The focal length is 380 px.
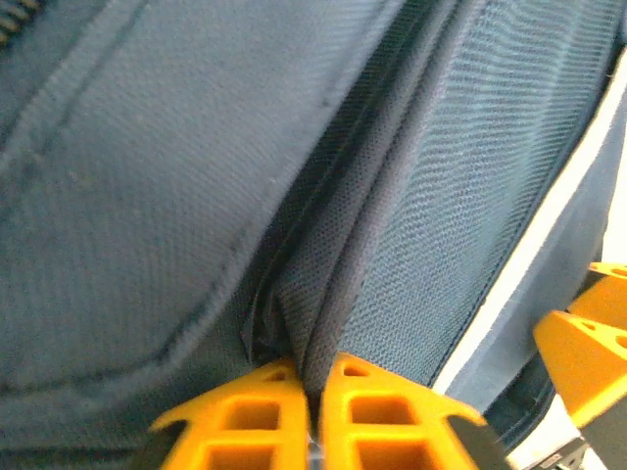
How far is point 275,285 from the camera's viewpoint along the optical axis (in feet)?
0.273

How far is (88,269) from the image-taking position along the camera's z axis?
0.065 m

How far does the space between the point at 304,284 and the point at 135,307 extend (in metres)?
0.033

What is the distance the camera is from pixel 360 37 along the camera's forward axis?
75 millimetres

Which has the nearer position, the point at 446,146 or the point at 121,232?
the point at 121,232

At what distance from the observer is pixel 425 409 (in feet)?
0.214

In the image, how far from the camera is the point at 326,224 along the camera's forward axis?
77 millimetres

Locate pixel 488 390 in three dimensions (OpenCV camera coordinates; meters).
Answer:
(0.079, 0.069, 0.167)

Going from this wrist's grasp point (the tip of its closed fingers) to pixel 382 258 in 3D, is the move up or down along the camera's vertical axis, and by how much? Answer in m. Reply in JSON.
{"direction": "up", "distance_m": 0.028}

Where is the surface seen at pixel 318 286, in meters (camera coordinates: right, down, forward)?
(0.002, 0.011, 0.076)

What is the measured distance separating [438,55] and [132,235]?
0.225 feet

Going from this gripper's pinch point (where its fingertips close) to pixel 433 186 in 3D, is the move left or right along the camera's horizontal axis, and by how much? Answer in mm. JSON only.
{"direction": "right", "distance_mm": 29}

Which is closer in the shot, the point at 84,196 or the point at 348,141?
the point at 84,196

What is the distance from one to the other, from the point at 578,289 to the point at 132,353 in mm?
219

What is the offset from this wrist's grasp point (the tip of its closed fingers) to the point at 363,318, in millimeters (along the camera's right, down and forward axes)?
(13, -13, 1)

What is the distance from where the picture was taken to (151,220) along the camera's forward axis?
0.067 meters

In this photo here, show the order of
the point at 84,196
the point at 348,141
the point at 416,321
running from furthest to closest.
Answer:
the point at 416,321
the point at 348,141
the point at 84,196

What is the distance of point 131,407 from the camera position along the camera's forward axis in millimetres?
80

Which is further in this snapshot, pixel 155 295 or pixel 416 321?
pixel 416 321

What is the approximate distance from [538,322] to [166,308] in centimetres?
16.1

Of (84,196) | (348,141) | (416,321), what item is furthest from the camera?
(416,321)

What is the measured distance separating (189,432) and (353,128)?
0.064 m

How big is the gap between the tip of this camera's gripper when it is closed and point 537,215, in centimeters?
10.5

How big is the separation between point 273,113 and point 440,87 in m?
0.034

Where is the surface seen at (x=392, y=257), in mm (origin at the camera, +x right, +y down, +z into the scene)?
(20, 6, 93)

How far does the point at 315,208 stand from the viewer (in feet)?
0.274

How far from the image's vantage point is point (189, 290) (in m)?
0.077
